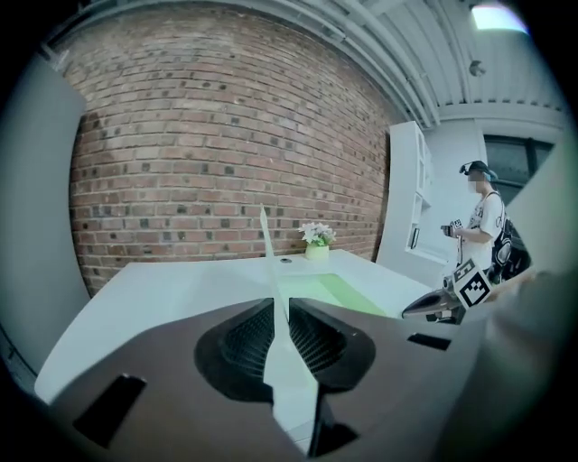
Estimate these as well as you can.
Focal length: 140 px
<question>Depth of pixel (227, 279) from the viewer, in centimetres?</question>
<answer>Pixel (227, 279) sits about 45.4 centimetres away.</answer>
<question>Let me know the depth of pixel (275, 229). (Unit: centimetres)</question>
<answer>70.1 centimetres from the camera.</answer>
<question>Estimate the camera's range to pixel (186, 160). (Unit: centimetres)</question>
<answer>Maybe 45.1 centimetres.</answer>
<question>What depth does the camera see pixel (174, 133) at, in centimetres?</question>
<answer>Looks like 39.8 centimetres.</answer>
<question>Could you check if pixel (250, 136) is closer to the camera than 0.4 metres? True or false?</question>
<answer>False</answer>
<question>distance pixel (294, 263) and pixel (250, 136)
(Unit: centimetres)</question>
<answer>Straight line: 63.3 centimetres.</answer>
